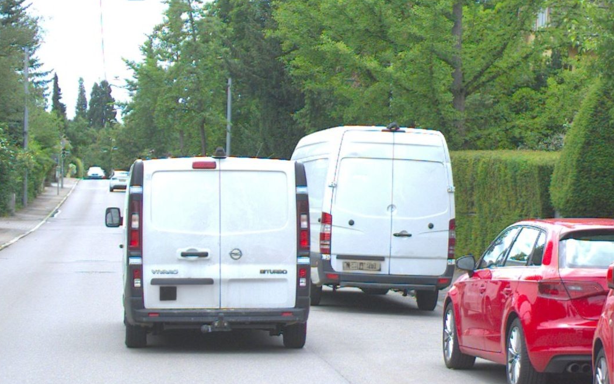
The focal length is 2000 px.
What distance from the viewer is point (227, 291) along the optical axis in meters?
19.0

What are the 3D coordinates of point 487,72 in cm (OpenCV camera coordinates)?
(423, -279, 4678)

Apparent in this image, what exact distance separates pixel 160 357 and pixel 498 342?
354 centimetres

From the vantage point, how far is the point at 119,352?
19.3m

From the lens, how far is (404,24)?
45812mm

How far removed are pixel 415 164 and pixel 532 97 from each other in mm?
22704

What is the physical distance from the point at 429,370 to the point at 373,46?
28.3m

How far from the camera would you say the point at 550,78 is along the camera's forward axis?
48.2 meters

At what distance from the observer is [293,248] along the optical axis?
19.3 m

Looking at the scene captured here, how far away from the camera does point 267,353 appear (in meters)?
19.4

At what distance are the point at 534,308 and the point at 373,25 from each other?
100ft

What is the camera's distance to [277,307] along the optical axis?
19.3 metres

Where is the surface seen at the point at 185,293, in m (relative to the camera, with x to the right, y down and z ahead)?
(-1.17, 0.97, 19.30)

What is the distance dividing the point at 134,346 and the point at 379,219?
8428 millimetres

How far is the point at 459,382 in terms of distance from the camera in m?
16.8

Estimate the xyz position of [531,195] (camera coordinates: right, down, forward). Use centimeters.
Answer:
(387, 7, 3448)

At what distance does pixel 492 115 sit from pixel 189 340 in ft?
93.0

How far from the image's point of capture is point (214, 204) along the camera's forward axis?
63.3 feet
